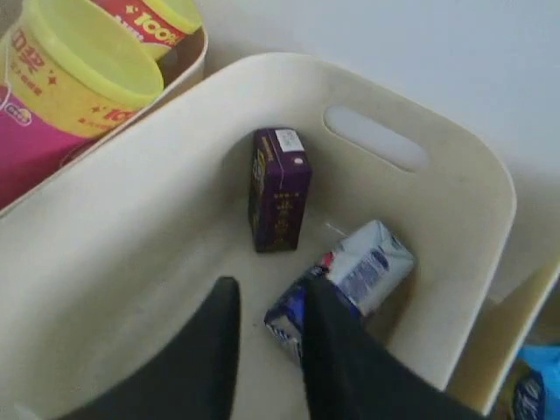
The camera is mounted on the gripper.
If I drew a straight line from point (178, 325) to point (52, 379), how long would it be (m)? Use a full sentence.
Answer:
Measured point to point, point (178, 325) and point (52, 379) are 0.076 m apart.
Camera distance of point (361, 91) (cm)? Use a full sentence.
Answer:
Measured from the camera, point (361, 91) is 26.7 cm away.
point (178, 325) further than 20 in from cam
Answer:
no
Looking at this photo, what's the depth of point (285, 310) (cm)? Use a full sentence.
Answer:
The estimated depth of point (285, 310) from the camera is 26.8 cm.
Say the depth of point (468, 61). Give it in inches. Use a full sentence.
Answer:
Looking through the camera, point (468, 61) is about 9.2 in away.
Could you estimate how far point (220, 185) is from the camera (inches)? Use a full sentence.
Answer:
Point (220, 185) lies at roughly 12.1 in from the camera.
